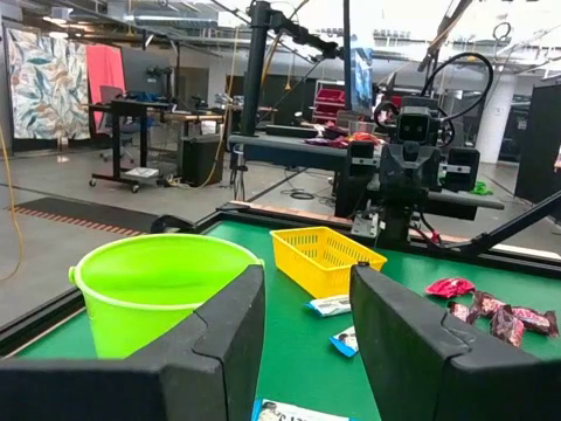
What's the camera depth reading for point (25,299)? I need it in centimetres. 202 cm
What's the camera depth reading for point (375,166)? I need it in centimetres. 60 cm
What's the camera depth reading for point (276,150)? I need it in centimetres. 114 cm
